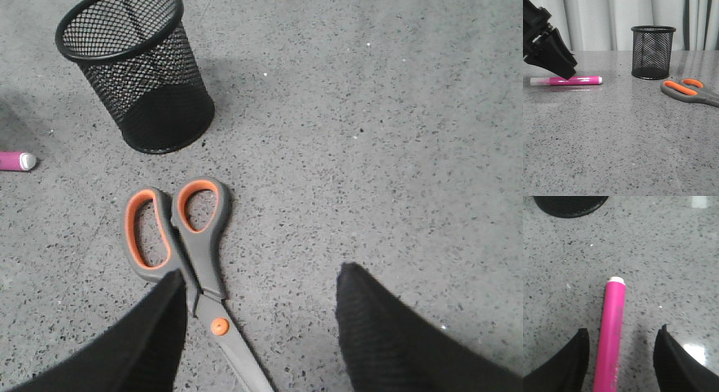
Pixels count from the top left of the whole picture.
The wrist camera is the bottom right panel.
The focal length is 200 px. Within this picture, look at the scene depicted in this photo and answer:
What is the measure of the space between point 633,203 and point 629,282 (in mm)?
82

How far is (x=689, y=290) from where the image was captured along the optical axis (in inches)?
6.42

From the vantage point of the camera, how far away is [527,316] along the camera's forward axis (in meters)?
0.17

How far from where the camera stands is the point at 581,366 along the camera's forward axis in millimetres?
96

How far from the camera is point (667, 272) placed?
0.556ft

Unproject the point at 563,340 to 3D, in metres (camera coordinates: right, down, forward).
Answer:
(-0.044, 0.035, 0.157)

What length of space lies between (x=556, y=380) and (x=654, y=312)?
0.342ft

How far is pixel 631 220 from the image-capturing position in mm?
188

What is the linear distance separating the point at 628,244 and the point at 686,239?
0.05 m

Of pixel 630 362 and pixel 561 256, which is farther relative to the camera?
pixel 561 256

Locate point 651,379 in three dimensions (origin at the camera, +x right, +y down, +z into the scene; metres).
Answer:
(0.021, 0.060, 0.145)

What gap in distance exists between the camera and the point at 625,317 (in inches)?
6.30

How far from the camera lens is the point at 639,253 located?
17.7 centimetres

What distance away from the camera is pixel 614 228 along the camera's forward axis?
0.19 m

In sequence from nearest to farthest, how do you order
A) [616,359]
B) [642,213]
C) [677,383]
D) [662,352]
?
[677,383], [662,352], [616,359], [642,213]

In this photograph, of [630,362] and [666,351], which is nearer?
[666,351]

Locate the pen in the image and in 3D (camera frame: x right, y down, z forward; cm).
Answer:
(611, 331), at (-0.7, 2.6, 14.5)

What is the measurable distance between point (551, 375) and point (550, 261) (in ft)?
0.42
